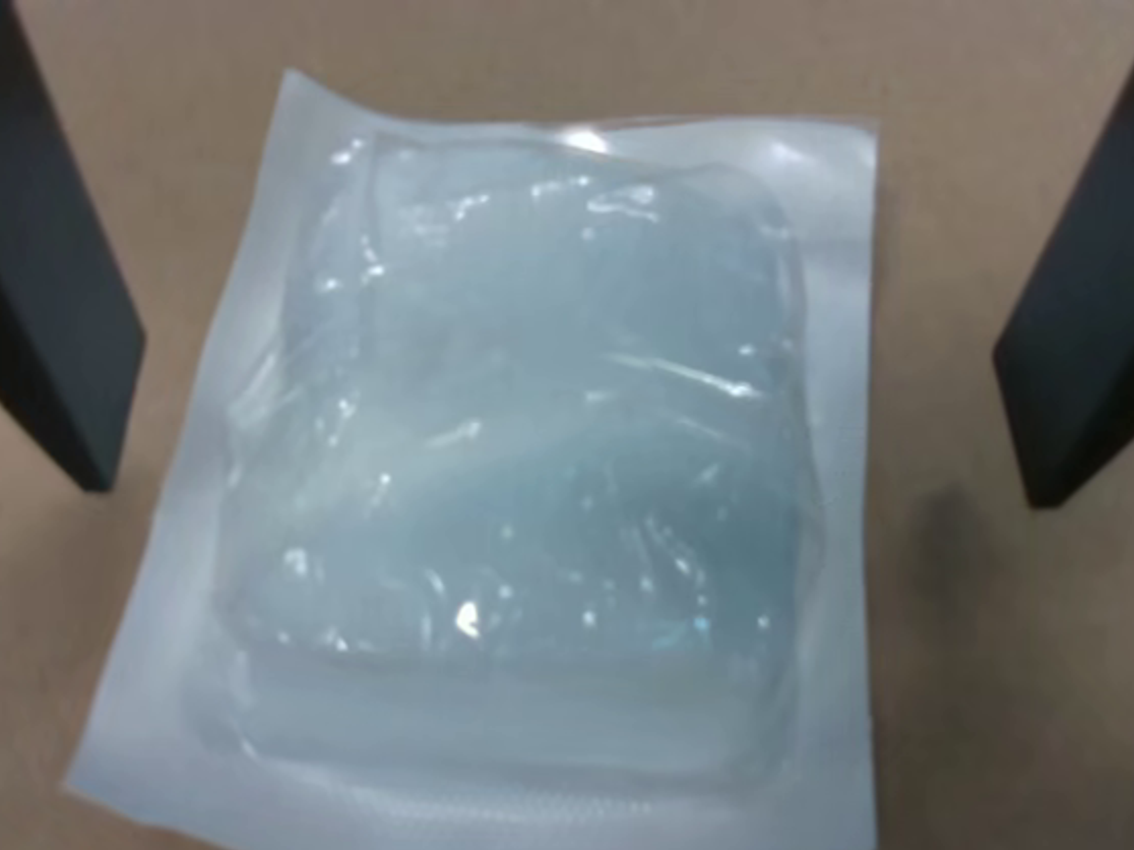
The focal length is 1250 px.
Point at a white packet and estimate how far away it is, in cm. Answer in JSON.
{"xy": [496, 611], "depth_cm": 10.1}
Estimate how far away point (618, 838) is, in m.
0.114
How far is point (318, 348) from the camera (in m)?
0.109
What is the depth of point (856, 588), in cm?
12.6
